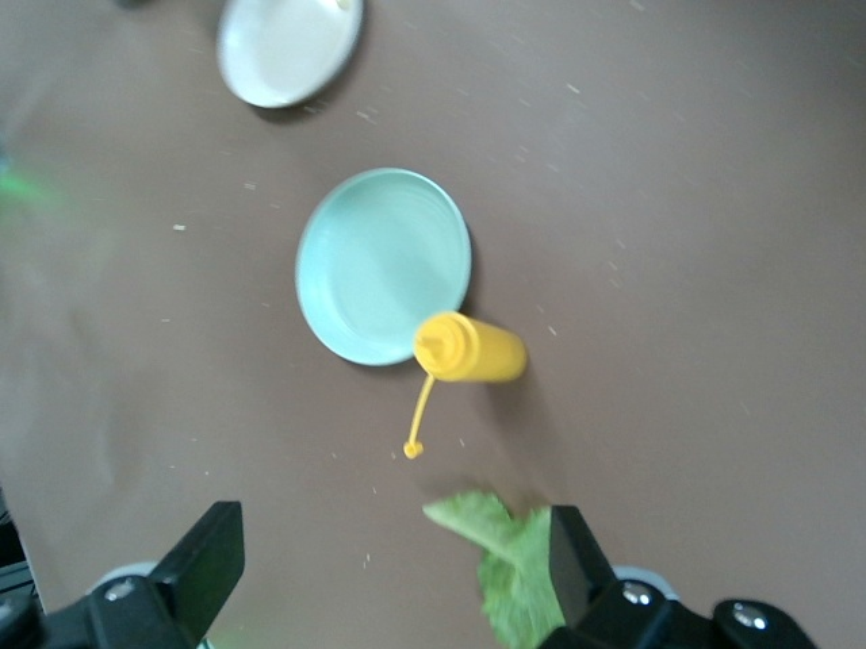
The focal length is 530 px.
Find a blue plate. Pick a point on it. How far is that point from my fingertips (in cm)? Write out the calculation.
Where the fingertips would meet: pixel (402, 517), depth ~ 16.4 cm
Blue plate: pixel (383, 250), depth ~ 54.7 cm
Ahead = object depth - fingertip depth = 54.7 - 16.4 = 38.3 cm
Right of the fingertips ~ -4.4 cm
Down from the fingertips ~ -13.9 cm
Straight-line distance = sqrt(ahead**2 + right**2 + down**2) = sqrt(38.3**2 + (-4.4)**2 + (-13.9)**2) = 41.0 cm
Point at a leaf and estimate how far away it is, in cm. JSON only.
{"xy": [521, 607], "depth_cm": 44.3}
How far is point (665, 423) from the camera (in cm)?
42.7
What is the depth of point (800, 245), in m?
0.399
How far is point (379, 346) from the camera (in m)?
0.529
